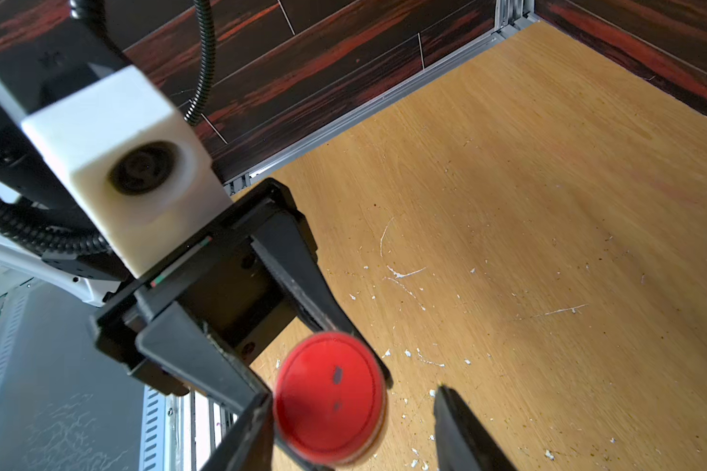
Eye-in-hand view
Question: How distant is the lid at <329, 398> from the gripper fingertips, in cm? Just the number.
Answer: 0.7

